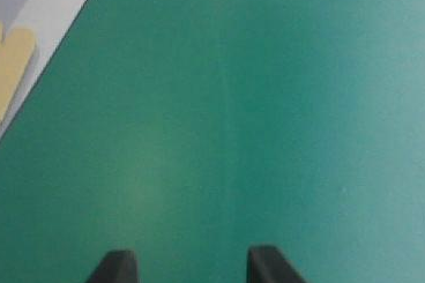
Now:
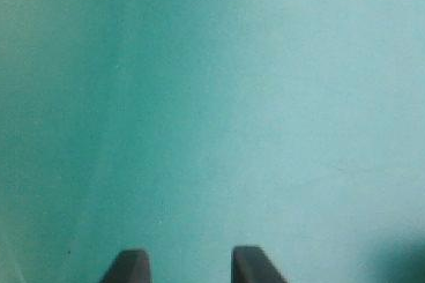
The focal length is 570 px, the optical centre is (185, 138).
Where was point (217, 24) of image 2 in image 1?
[295, 238]
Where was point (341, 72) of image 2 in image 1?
out of view
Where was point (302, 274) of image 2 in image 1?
out of view
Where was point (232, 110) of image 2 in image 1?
out of view
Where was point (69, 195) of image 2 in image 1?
out of view
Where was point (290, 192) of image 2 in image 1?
out of view
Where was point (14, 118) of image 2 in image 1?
out of view
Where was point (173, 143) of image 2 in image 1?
out of view
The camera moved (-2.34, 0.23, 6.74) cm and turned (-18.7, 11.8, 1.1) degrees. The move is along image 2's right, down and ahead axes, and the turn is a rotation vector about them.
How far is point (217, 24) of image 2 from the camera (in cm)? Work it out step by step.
In image 1: (295, 238)
Lens distortion: small
Corrected for the turn = (295, 238) rotated by (18.7, -11.8, -1.1) degrees = (175, 49)
Disparity in x = 175 - 217 = -42 px
Pixels from centre = 175 - 185 = -10 px
Depth = (focal length * move right - pixels from centre * move ahead) / disparity = (570 * (-2.34) - (-10) * 6.74) / (-42) = (-1333.8 - (-67.4)) / (-42) = -1266.4 / (-42) = 30.2 cm
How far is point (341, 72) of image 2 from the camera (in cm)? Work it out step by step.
In image 1: out of view, so can't triangulate
Depth ≈ 29.5 cm
